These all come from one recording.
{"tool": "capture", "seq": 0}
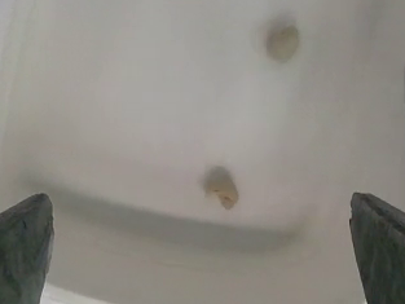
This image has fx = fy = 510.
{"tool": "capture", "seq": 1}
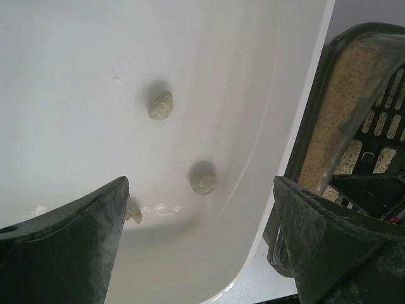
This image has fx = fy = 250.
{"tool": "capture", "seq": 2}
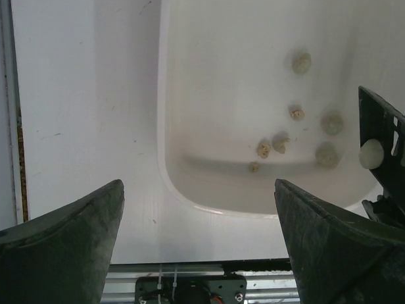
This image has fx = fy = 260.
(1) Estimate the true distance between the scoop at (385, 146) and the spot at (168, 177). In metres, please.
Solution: 0.225m
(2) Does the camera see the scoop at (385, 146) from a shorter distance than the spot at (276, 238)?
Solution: Yes
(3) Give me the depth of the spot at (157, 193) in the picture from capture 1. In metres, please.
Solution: 0.306m
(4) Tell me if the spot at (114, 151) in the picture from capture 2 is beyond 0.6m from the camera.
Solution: No
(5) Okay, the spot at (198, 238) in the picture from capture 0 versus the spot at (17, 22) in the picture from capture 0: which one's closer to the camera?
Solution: The spot at (17, 22) in the picture from capture 0
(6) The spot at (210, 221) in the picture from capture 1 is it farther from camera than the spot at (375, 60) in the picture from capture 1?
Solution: Yes
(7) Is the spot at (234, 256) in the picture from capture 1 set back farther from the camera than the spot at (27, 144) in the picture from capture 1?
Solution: Yes
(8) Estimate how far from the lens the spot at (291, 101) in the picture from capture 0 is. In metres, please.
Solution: 0.436m
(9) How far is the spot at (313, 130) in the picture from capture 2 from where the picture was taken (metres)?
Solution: 0.424m
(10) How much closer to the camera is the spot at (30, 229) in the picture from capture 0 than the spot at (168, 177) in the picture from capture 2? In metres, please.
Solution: 0.187m
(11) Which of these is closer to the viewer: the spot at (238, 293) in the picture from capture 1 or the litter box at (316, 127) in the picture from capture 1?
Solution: The litter box at (316, 127) in the picture from capture 1
